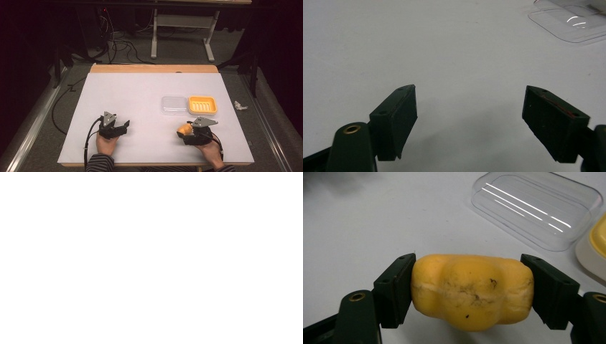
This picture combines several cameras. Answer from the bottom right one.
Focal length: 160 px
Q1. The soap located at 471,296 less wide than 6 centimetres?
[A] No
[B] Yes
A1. B

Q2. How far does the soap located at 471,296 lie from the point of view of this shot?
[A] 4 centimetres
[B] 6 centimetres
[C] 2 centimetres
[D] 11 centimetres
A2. B

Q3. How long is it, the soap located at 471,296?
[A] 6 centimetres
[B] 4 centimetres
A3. A

